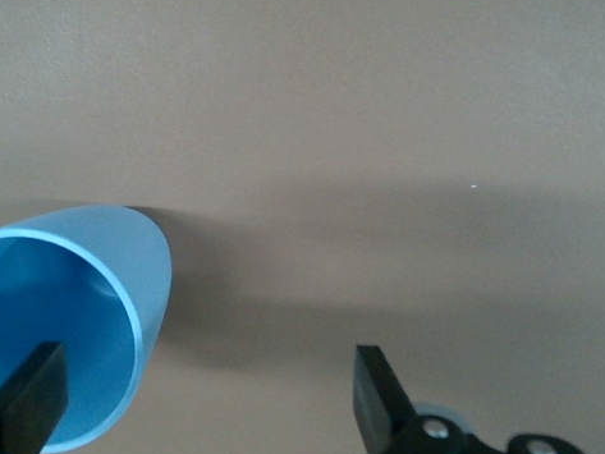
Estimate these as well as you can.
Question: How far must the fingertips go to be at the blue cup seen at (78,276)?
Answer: 13.0 cm

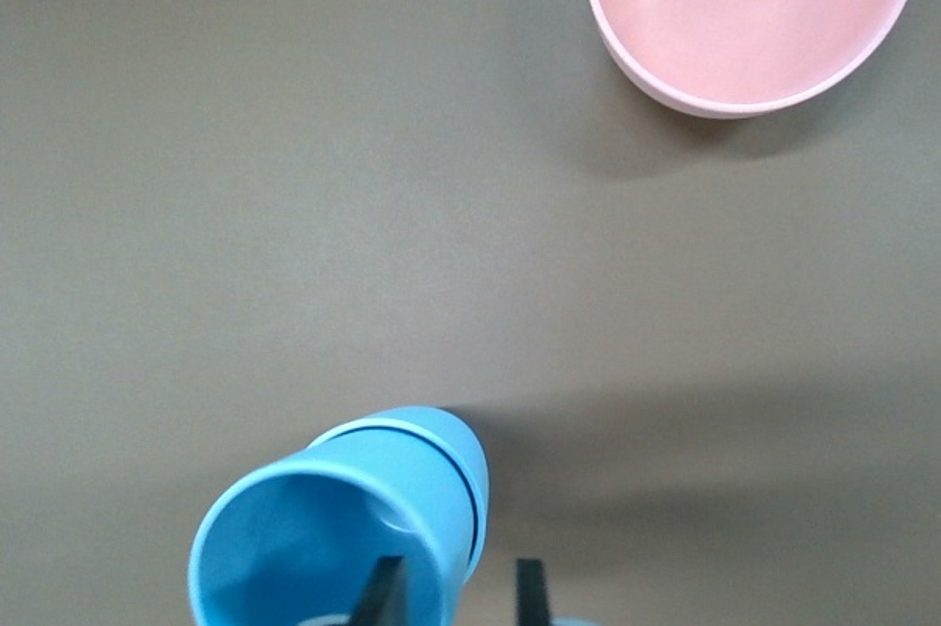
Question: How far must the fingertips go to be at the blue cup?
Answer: 3.7 cm

